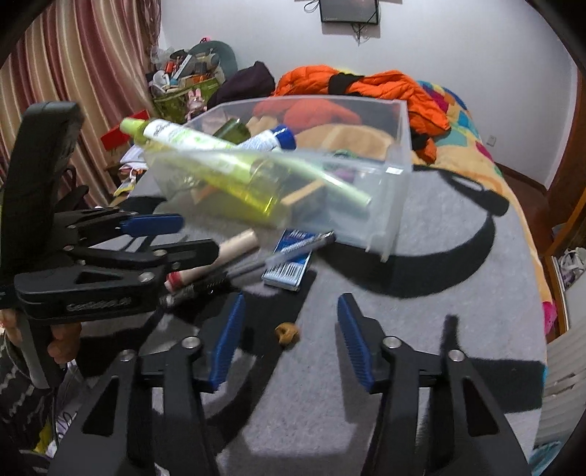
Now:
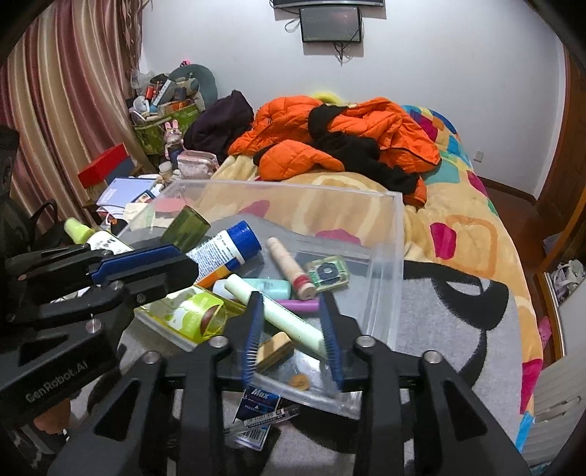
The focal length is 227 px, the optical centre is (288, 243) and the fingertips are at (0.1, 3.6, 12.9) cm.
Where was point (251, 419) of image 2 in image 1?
[290, 246]
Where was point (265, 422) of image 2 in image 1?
[302, 246]
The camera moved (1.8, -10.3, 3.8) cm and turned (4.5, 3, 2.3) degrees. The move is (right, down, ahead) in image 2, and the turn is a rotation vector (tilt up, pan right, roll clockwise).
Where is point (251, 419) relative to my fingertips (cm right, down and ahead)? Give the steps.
Match in image 1: (290, 246)
Lens distortion: too large to triangulate
Depth by eye ≈ 11.9 cm
Right of the camera ≈ -2.5 cm
Down from the camera ≈ 12.1 cm
Offset = (right, down, depth) − fingertips = (-2.5, 12.1, 11.9) − (0.1, 3.6, 12.9) = (-2.6, 8.5, -1.0) cm
If I closed now, would that point be between the fingertips? no
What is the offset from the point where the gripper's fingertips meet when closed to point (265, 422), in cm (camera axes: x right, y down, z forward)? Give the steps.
Match in image 1: (302, 246)
Lens distortion: too large to triangulate
Depth by eye ≈ 11.7 cm
Right of the camera ≈ -1.5 cm
Down from the camera ≈ 12.1 cm
Offset = (right, down, depth) − fingertips = (-1.5, 12.1, 11.7) − (0.1, 3.6, 12.9) = (-1.6, 8.5, -1.2) cm
If I closed now, would that point be between the fingertips? no
